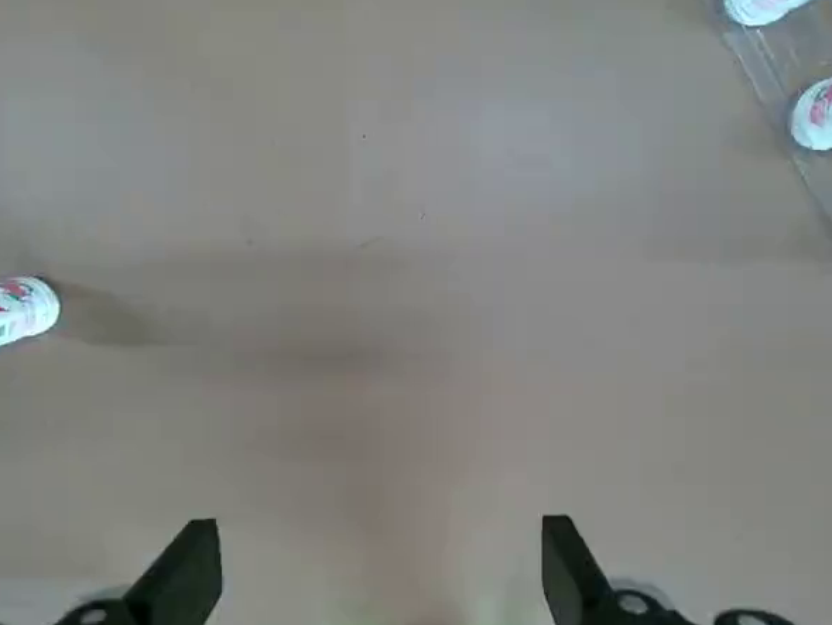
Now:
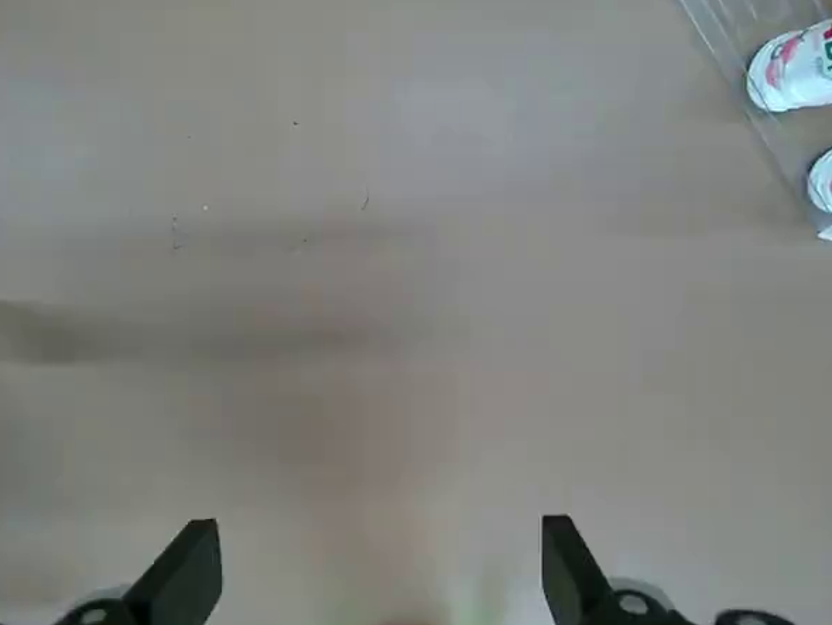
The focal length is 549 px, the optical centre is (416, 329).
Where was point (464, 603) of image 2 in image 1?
[485, 611]
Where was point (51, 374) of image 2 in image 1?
[115, 356]
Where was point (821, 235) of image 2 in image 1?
out of view
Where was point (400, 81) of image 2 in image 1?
[462, 104]
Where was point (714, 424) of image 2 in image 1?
[744, 451]
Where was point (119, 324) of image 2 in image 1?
[182, 314]
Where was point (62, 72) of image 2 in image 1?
[157, 82]
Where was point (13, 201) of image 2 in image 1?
[100, 195]
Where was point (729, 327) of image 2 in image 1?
[763, 355]
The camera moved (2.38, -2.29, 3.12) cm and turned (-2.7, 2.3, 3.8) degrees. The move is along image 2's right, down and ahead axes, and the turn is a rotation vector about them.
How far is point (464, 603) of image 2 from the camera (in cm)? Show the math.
Match in image 1: (485, 611)
Lens distortion: small
Without the rotation = (485, 611) rotated by (2.7, -2.3, -3.8) degrees = (479, 574)
Disparity in y = 574 − 603 = -29 px
Pixels from centre = 574 − 329 = 245 px
Depth = (focal length × move down − pixels from centre × move ahead) ÷ disparity = (549 × (-2.29) − 245 × 3.12) ÷ (-29) = (-1257.21 − 764.4) ÷ (-29) = -2021.61 ÷ (-29) = 69.7 cm
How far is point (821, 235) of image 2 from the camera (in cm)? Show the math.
Match in image 1: out of view, so can't triangulate
Depth by eye ≈ 55.4 cm
